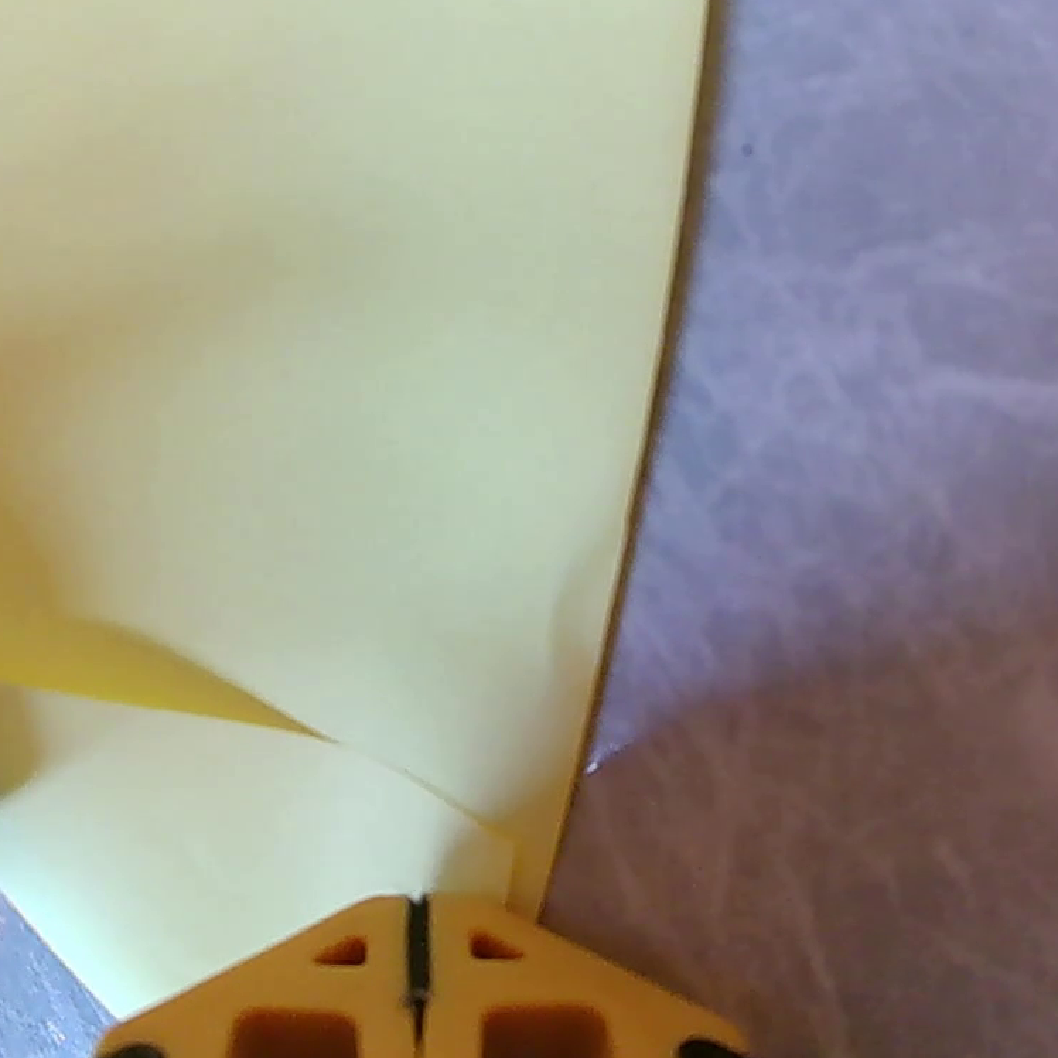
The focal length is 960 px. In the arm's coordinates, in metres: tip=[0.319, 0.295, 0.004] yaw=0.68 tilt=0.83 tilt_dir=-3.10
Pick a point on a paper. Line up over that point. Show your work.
Paper: at (246, 362)
Where the gripper would land: (442, 895)
Offset right in the image: about -0.017 m
Offset up in the image: about 0.056 m
Image right, in the arm's axes = (cos(yaw), sin(yaw)) = (cos(0.68), sin(0.68)) = (0.778, 0.629)
Image up, in the arm's axes = (-sin(yaw), cos(yaw)) = (-0.629, 0.778)
Move = offset right * image right + offset up * image up = -0.017 * (0.778, 0.629) + 0.056 * (-0.629, 0.778) = (-0.048, 0.033) m
Goal = tip + move = (0.319, 0.295) + (-0.048, 0.033) = (0.271, 0.328) m
Length of the move = sqrt((-0.048)^2 + 0.033^2) = 0.058 m
Already lined up (within 0.02 m)? 0.058 >= 0.02, so no
